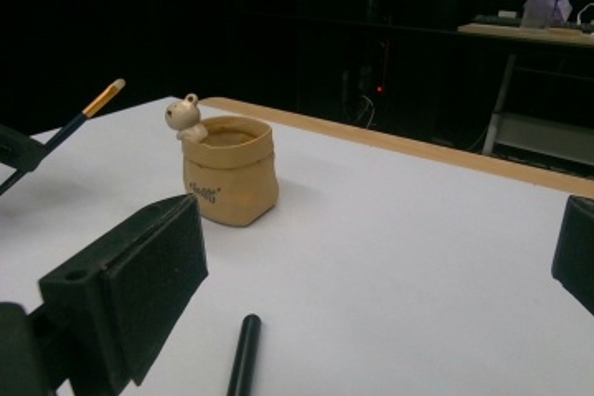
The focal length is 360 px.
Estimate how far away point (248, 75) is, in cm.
155.1
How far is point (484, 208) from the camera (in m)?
0.352
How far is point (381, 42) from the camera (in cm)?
188.7
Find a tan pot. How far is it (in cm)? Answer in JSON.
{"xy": [230, 160], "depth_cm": 27.9}
